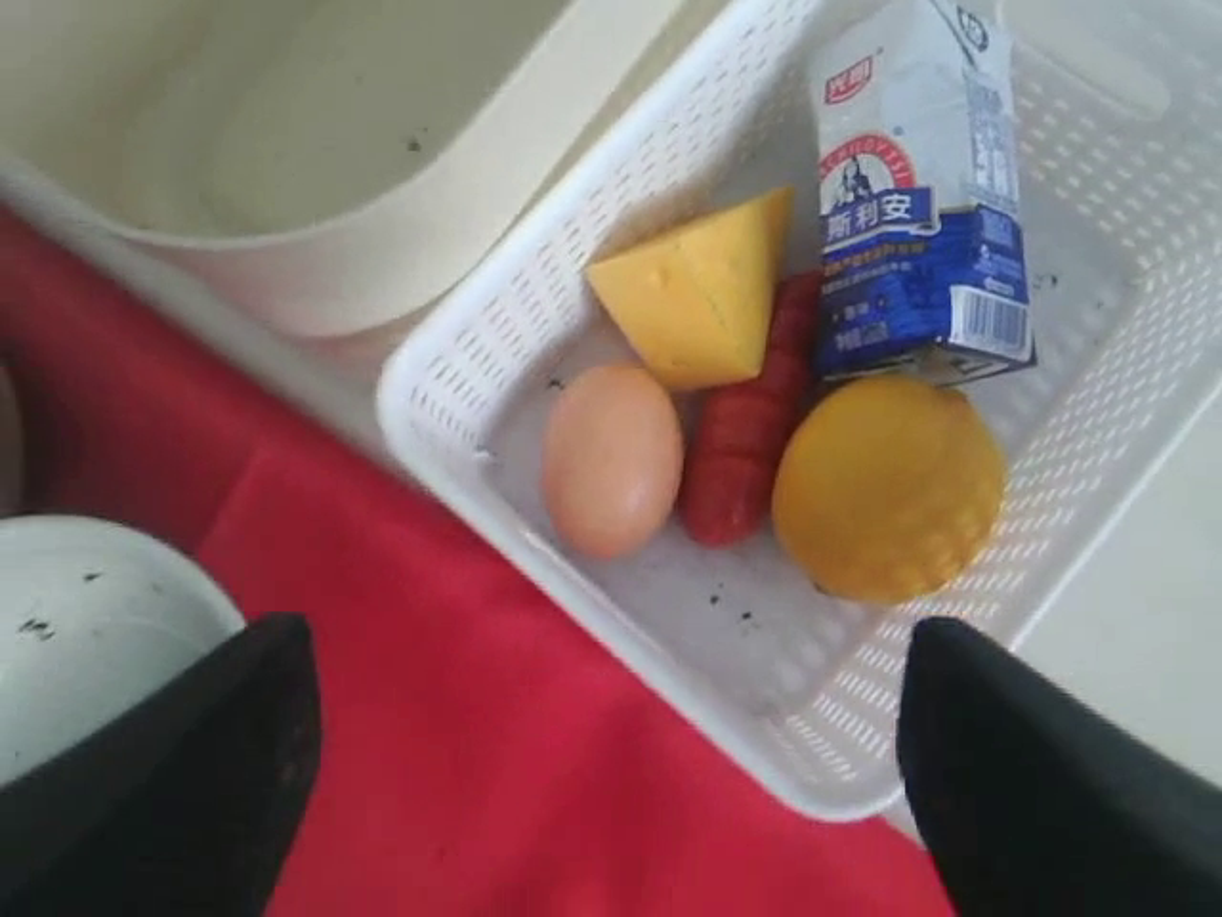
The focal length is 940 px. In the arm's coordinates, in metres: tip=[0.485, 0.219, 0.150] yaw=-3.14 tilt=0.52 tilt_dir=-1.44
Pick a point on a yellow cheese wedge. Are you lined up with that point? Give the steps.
Yellow cheese wedge: pixel (684, 295)
Going straight down, the gripper lands at: (636, 640)
Gap right in the image ≈ 0.011 m
Gap up in the image ≈ 0.090 m
Image right, in the arm's axes = (cos(yaw), sin(yaw)) = (cos(-3.14), sin(-3.14)) = (-1.000, -0.002)
Image up, in the arm's axes = (-sin(yaw), cos(yaw)) = (0.002, -1.000)
Move = gap right * image right + gap up * image up = 0.011 * (-1.000, -0.002) + 0.090 * (0.002, -1.000) = (-0.011, -0.090) m
New position = tip + move = (0.485, 0.219) + (-0.011, -0.090) = (0.474, 0.129) m
Length of the move = sqrt((-0.011)^2 + (-0.090)^2) = 0.091 m
Lined up (within 0.02 m)? 0.091 >= 0.02, so no
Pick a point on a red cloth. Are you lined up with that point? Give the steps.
Red cloth: pixel (506, 774)
Going straight down, the gripper lands at: (636, 640)
Gap right in the image ≈ -0.039 m
Gap up in the image ≈ -0.043 m
Image right, in the arm's axes = (cos(yaw), sin(yaw)) = (cos(-3.14), sin(-3.14)) = (-1.000, -0.002)
Image up, in the arm's axes = (-sin(yaw), cos(yaw)) = (0.002, -1.000)
Move = gap right * image right + gap up * image up = -0.039 * (-1.000, -0.002) + (-0.043) * (0.002, -1.000) = (0.039, 0.043) m
New position = tip + move = (0.485, 0.219) + (0.039, 0.043) = (0.524, 0.262) m
Length of the move = sqrt(0.039^2 + 0.043^2) = 0.058 m
Lined up (within 0.02 m)? 0.058 >= 0.02, so no
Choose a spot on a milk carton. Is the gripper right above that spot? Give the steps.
Milk carton: pixel (913, 100)
Going straight down, the gripper lands at: (636, 640)
Gap right in the image ≈ 0.071 m
Gap up in the image ≈ 0.140 m
Image right, in the arm's axes = (cos(yaw), sin(yaw)) = (cos(-3.14), sin(-3.14)) = (-1.000, -0.002)
Image up, in the arm's axes = (-sin(yaw), cos(yaw)) = (0.002, -1.000)
Move = gap right * image right + gap up * image up = 0.071 * (-1.000, -0.002) + 0.140 * (0.002, -1.000) = (-0.071, -0.140) m
New position = tip + move = (0.485, 0.219) + (-0.071, -0.140) = (0.414, 0.079) m
Length of the move = sqrt((-0.071)^2 + (-0.140)^2) = 0.157 m
Lined up (within 0.02 m)? 0.157 >= 0.02, so no
